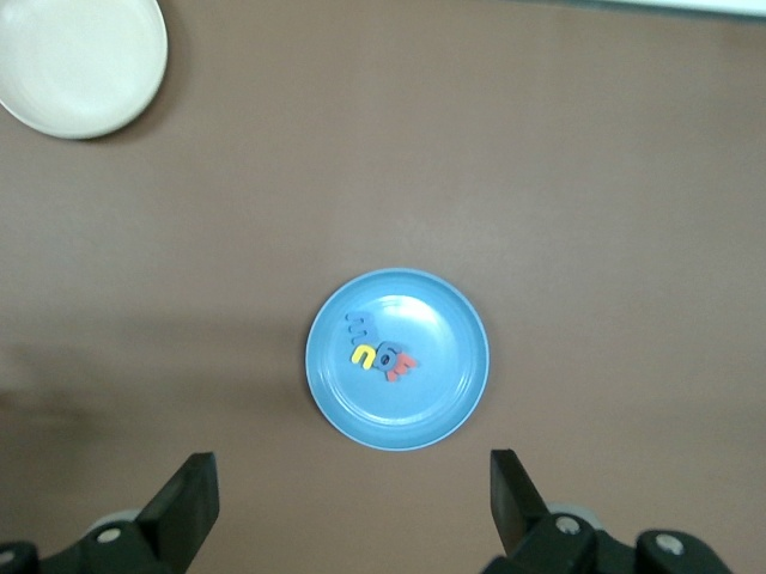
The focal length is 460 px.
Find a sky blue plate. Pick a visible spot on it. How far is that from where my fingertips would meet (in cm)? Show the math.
Where the fingertips would meet: pixel (355, 457), depth ≈ 16.4 cm
Sky blue plate: pixel (397, 347), depth ≈ 51.6 cm
Forward = object depth - fingertip depth = 51.6 - 16.4 = 35.2 cm
Right of the fingertips ≈ 2.4 cm
Down from the fingertips ≈ 0.5 cm
Distance = √(forward² + right² + down²) = √(35.2² + 2.4² + 0.5²) = 35.3 cm
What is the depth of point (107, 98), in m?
0.510
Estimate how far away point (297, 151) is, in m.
0.520
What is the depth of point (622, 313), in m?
0.529
